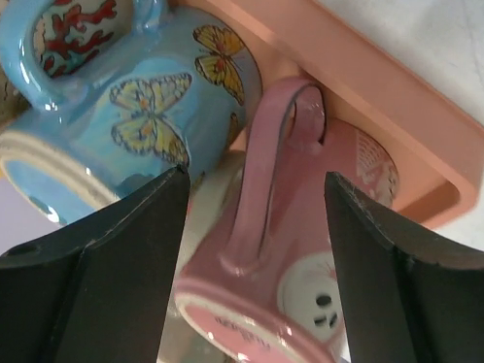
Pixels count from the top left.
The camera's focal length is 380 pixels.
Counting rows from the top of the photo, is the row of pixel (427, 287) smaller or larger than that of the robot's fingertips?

larger

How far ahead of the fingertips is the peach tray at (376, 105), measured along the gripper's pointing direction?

1.8 in

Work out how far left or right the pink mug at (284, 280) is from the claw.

right by 0.5 in

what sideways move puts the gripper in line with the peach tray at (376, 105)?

right by 2.2 in

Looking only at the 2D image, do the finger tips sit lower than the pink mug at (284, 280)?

no

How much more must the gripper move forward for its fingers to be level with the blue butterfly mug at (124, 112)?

1.0 in

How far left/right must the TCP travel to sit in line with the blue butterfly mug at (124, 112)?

left by 2.1 in

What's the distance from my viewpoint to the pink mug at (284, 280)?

6.2 in

